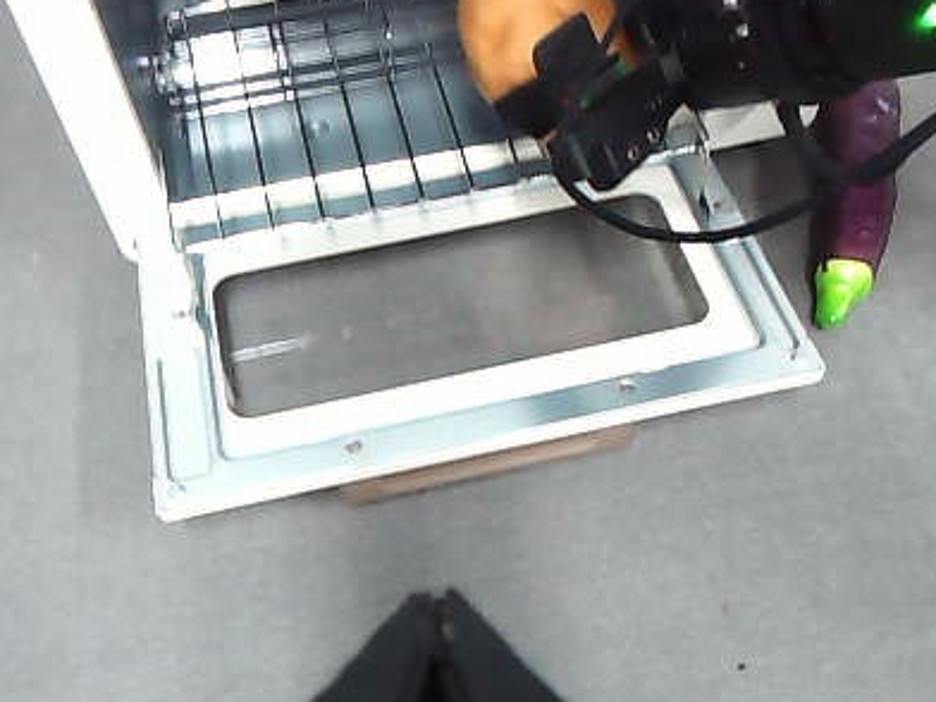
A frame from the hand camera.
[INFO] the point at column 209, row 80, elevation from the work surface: 4 centimetres
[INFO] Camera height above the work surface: 44 centimetres
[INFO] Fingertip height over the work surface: 32 centimetres
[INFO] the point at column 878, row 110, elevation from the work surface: 4 centimetres
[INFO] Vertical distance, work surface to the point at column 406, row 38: 4 centimetres
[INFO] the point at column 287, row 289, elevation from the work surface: 0 centimetres
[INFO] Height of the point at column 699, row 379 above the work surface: 4 centimetres
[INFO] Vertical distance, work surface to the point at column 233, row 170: 4 centimetres
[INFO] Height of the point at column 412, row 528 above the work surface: 0 centimetres
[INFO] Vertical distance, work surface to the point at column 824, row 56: 21 centimetres
